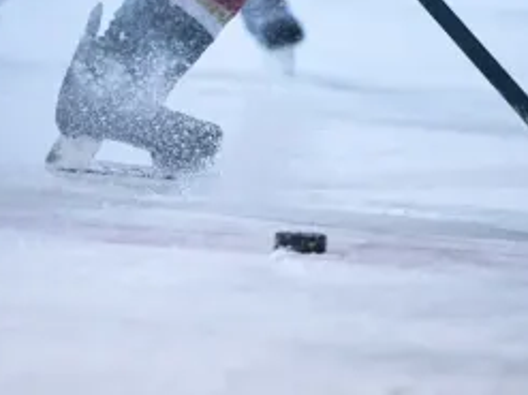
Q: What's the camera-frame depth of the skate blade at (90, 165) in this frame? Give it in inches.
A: 168.0 in
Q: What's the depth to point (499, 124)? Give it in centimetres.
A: 438.6 cm
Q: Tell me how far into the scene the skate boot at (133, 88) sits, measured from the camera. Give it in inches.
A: 165.9 in
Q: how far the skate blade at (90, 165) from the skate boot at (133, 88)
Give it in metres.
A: 0.152 m
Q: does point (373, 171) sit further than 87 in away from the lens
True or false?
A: true
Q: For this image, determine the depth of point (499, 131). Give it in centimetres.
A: 438.0 cm
